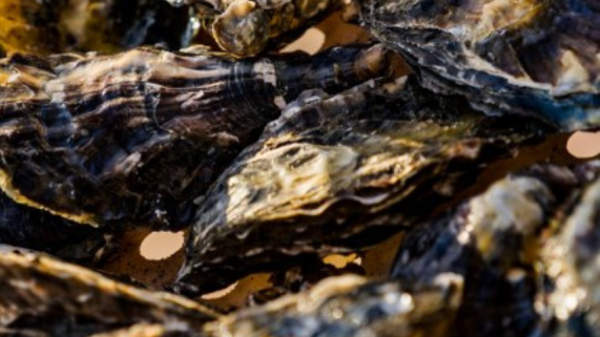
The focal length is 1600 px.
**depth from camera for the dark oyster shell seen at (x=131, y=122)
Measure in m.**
approximately 0.388 m

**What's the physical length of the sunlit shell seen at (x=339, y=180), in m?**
approximately 0.083 m

